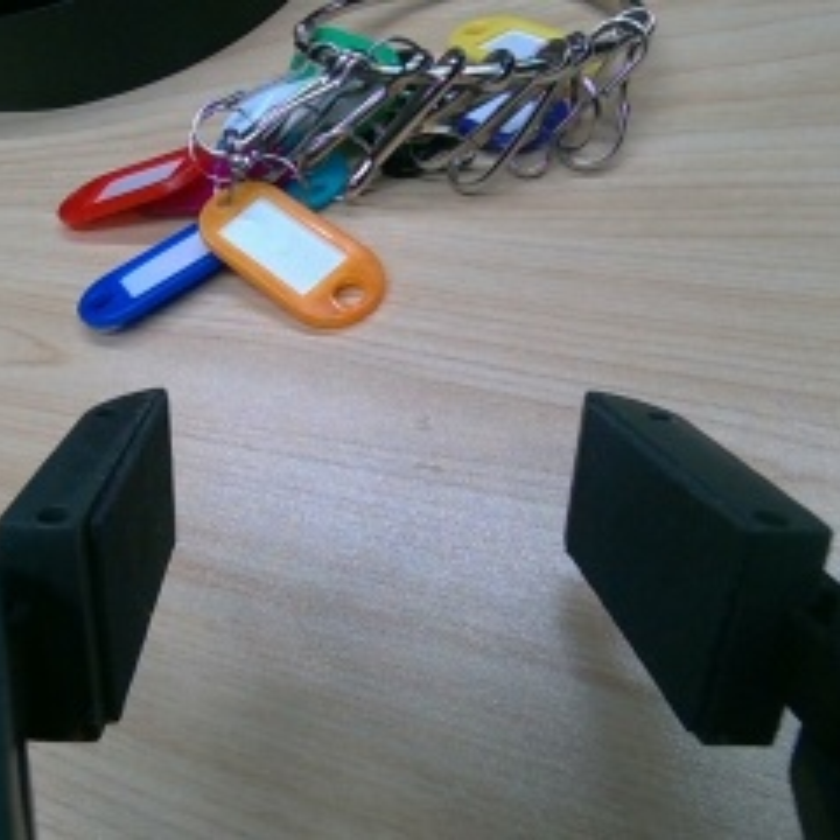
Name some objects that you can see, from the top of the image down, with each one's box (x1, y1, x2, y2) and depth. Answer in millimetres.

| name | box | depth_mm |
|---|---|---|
| green key tag | [290, 24, 402, 74] | 176 |
| blue key tag | [224, 70, 322, 133] | 178 |
| red key tag | [60, 150, 210, 228] | 188 |
| blue key tag | [77, 154, 350, 332] | 172 |
| yellow key tag | [200, 182, 385, 329] | 162 |

